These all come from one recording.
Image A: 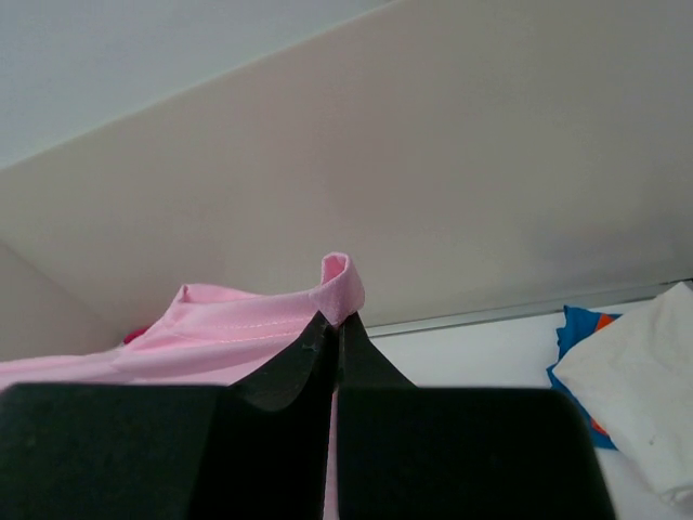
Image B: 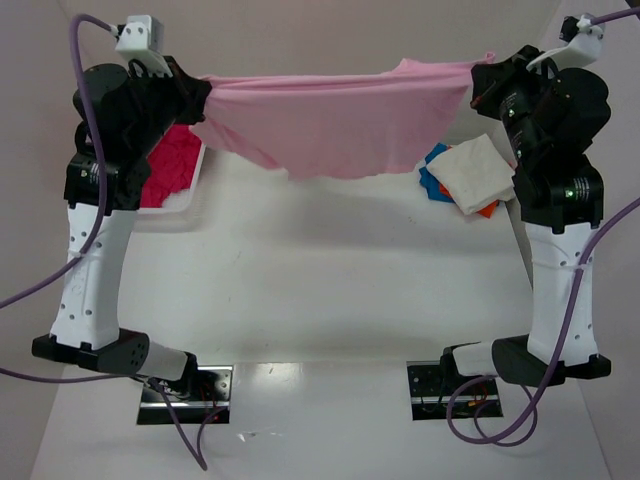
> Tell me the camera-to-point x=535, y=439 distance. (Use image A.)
3.1 centimetres.
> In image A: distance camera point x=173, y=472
3.0 centimetres.
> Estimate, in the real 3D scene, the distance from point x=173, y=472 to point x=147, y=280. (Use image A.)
91.2 centimetres.
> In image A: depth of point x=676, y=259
67.4 centimetres.
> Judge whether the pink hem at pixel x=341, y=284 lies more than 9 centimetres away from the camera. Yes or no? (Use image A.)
Yes.
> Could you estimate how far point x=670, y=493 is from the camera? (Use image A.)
46.5 centimetres.
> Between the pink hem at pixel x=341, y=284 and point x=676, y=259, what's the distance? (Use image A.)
74.2 centimetres.
